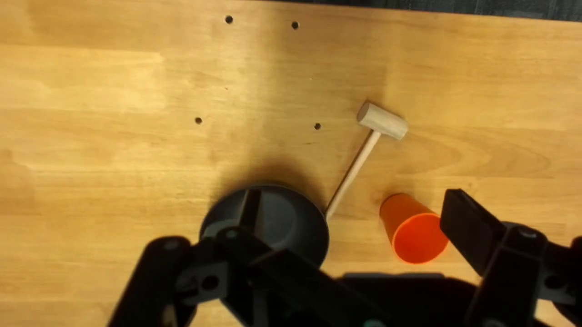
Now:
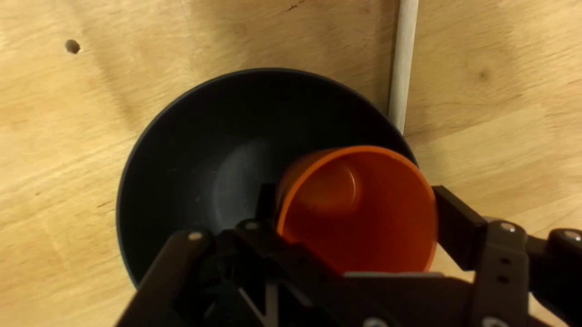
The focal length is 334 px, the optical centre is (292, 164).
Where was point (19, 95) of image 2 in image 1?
[161, 131]
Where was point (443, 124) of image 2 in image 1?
[352, 215]
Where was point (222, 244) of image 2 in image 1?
on the gripper
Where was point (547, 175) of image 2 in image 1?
[387, 251]
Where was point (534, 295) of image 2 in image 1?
on the gripper
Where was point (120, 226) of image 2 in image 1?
[205, 223]
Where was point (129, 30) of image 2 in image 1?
[229, 124]
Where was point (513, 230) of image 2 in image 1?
on the gripper
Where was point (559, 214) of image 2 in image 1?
[386, 268]
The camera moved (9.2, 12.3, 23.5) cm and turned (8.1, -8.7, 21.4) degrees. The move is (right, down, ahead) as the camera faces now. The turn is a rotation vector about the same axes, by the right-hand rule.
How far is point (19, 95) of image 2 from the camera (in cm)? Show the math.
Same point in image 1: (161, 131)
Lens distortion: small
Without the rotation = (161, 131) rotated by (-8.1, 8.7, -21.4) degrees = (221, 217)
Shift in x = 221 − 19 = 202 px
Pixels from centre = 221 − 292 = -71 px
Depth = (focal length × move right − pixels from centre × move ahead) / shift = (334 × 9.2 − (-71) × 23.5) / 202 = (3072.8 − (-1668.5)) / 202 = 4741.3 / 202 = 23.5 cm
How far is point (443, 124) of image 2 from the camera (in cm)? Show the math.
Same point in image 1: (352, 215)
Lens distortion: small
Without the rotation = (352, 215) rotated by (-8.1, 8.7, -21.4) degrees = (433, 230)
Shift in y = 230 − 124 = 106 px
Pixels from centre = 230 − 164 = 66 px
Depth = (focal length × move down − pixels from centre × move ahead) / shift = (334 × 12.3 − 66 × 23.5) / 106 = (4108.2 − 1551) / 106 = 2557.2 / 106 = 24.1 cm
